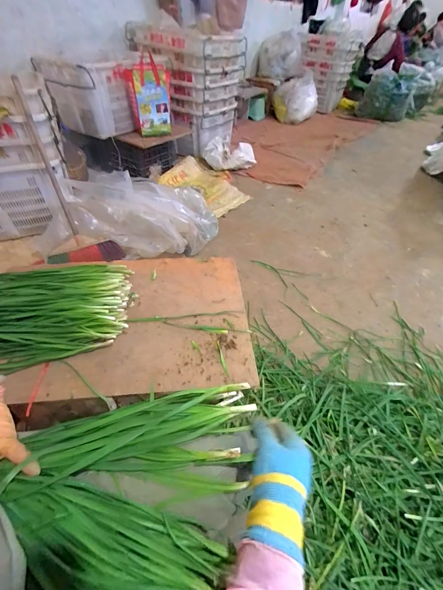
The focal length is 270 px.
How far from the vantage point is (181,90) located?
174.5cm

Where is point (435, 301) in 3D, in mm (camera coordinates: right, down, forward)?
(905, 29, 1135)

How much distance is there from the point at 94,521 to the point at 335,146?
9.235 feet

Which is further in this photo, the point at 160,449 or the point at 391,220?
the point at 391,220

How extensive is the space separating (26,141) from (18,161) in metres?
0.096

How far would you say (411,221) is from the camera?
64.80 inches

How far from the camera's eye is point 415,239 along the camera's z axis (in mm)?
1503

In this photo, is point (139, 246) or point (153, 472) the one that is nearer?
point (153, 472)

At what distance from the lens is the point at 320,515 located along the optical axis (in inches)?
23.92

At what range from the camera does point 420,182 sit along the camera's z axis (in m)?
1.990

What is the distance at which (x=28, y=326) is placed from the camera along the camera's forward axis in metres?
0.544

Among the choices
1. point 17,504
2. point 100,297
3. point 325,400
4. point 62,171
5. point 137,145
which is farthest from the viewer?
point 137,145

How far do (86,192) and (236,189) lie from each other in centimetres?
96.6

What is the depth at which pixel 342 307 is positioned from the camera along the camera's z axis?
44.93 inches

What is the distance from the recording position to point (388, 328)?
105.3 centimetres

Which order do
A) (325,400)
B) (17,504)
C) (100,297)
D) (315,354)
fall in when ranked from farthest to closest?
(315,354) → (325,400) → (100,297) → (17,504)

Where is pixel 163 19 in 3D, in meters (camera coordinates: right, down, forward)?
(-0.319, -1.517, 1.478)

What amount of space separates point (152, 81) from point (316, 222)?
45.53 inches

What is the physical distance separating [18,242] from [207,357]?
1.252 m

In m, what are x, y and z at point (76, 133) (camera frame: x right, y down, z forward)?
(-0.829, -0.926, 1.533)

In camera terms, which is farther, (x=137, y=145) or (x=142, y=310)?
(x=137, y=145)

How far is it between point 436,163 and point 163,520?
262.8 centimetres

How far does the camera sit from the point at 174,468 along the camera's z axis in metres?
0.315
